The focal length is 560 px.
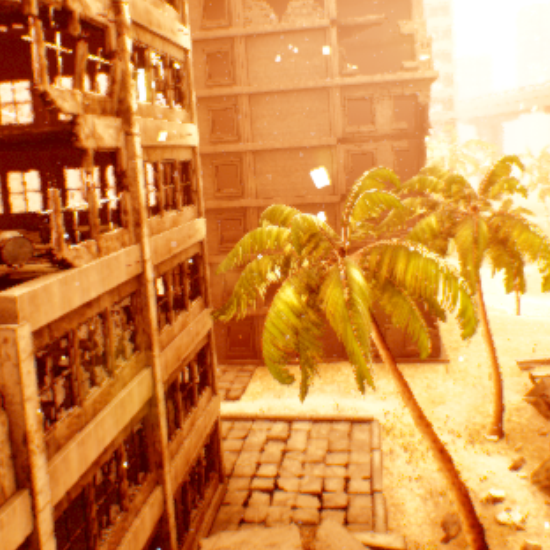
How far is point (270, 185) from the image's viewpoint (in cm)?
3120

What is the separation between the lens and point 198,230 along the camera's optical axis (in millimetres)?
17801

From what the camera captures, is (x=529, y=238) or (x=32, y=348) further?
(x=529, y=238)

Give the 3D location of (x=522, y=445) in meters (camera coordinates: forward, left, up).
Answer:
(22.27, -9.45, -6.33)

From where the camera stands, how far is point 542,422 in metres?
23.7

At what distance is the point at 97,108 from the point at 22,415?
252 inches

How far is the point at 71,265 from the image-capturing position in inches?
421

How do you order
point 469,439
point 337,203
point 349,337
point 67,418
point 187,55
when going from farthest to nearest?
point 337,203
point 469,439
point 187,55
point 349,337
point 67,418

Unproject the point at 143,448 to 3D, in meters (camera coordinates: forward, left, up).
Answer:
(14.63, 3.24, -4.19)

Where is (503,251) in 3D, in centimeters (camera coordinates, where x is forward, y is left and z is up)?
(2255, -917, 106)

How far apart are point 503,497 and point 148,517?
10.9 m

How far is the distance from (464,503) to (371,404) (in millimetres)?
10867

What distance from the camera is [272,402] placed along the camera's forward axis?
2740 cm

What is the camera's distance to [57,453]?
1025 cm

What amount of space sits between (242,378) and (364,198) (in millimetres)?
18224

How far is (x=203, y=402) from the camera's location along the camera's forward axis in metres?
18.5

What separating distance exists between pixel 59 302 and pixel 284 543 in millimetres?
7976

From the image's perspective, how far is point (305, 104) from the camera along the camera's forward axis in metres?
29.9

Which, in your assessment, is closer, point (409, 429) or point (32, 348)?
point (32, 348)

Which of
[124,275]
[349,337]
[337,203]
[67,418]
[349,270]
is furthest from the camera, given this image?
[337,203]

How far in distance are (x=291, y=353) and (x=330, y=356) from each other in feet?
7.31

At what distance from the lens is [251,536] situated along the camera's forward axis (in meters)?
14.7
